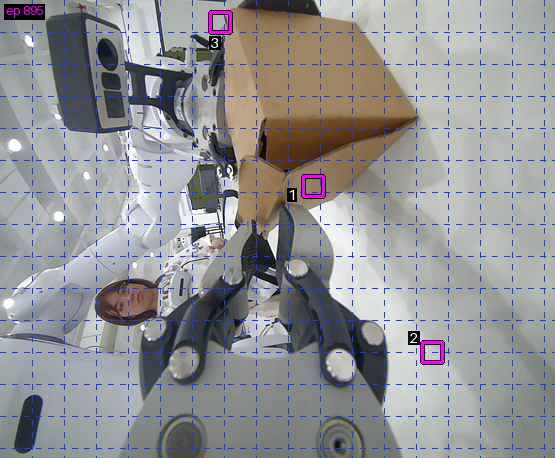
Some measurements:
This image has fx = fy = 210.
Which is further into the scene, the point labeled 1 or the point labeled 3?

point labeled 3

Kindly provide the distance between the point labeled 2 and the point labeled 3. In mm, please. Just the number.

1565

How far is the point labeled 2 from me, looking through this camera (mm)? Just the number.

113

